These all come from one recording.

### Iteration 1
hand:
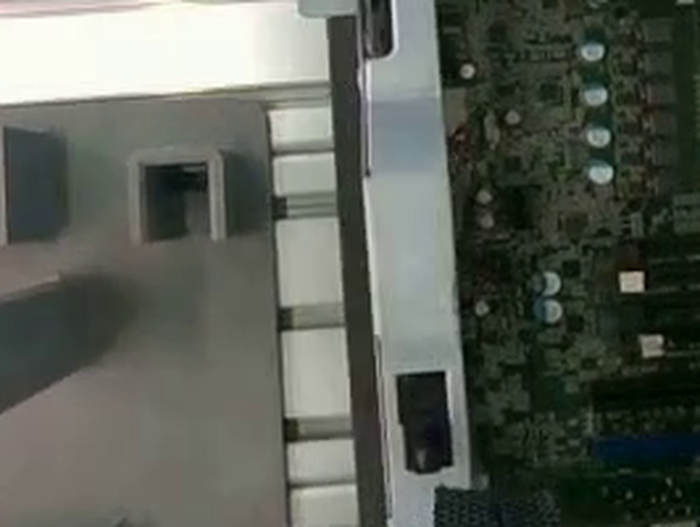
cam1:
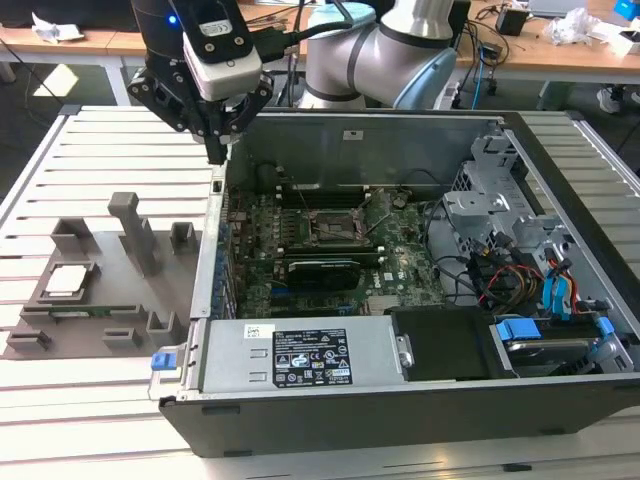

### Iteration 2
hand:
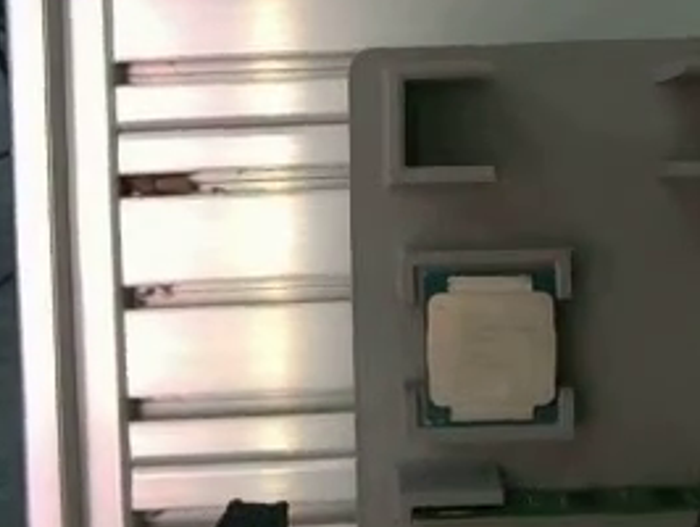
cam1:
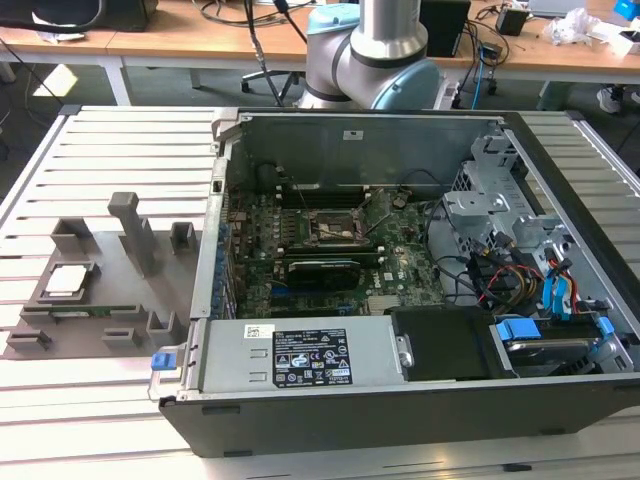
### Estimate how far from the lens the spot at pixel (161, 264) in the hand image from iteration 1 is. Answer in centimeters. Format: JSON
{"estimate_cm": 37.6}


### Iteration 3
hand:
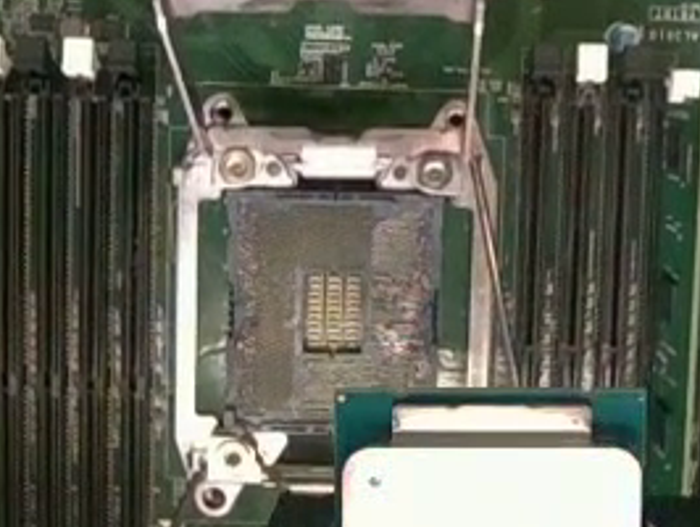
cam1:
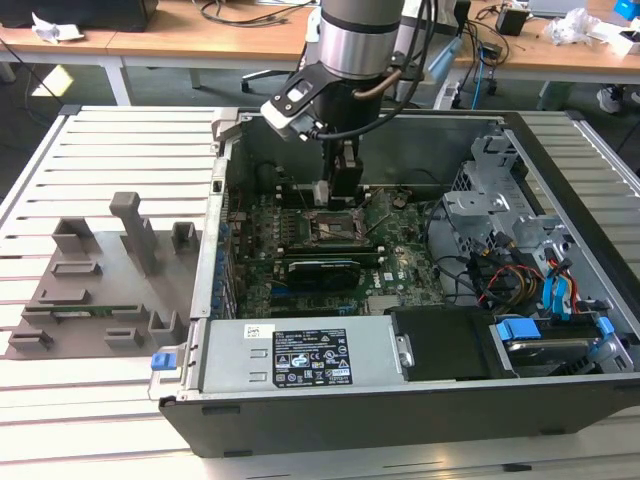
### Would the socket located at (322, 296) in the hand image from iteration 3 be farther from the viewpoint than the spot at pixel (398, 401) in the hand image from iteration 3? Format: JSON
{"estimate": true}

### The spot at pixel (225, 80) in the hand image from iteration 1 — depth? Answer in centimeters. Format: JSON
{"estimate_cm": 37.4}

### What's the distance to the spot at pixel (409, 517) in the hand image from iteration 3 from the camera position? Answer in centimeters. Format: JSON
{"estimate_cm": 14.6}

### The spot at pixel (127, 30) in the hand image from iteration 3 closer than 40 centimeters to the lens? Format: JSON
{"estimate": true}

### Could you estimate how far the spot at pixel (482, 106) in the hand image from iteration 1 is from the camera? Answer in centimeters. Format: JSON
{"estimate_cm": 35.2}

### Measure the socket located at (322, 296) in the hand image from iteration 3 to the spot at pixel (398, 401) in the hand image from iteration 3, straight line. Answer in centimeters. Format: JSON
{"estimate_cm": 10.6}

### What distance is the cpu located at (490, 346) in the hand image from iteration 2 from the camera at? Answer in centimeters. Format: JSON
{"estimate_cm": 35.4}

